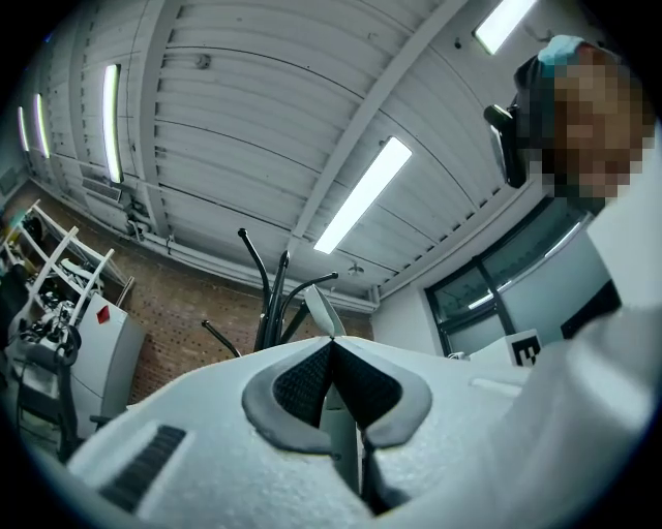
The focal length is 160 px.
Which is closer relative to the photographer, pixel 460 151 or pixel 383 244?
pixel 460 151

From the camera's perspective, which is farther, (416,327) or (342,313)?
(342,313)

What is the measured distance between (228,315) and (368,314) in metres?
2.410

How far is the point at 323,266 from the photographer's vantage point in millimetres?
2377

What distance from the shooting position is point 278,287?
40.0 centimetres

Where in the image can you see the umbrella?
[341,434]

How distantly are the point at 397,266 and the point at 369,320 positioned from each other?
1.209 meters

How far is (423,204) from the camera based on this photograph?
1538mm

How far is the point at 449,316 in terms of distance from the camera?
78.36 inches

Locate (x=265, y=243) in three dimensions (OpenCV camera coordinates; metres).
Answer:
(-0.884, -0.232, 2.006)

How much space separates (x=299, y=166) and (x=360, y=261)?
152.9cm

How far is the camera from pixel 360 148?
1151 millimetres

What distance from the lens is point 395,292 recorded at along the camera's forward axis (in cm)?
259.5

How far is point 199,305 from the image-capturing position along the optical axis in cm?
164.0

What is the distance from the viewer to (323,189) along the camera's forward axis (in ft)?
4.229

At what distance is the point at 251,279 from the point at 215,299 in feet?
1.907

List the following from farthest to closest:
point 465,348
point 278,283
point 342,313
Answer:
point 342,313 > point 465,348 > point 278,283

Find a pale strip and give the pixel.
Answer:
(319, 310)

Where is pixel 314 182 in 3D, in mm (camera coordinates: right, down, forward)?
(-152, -744, 1387)
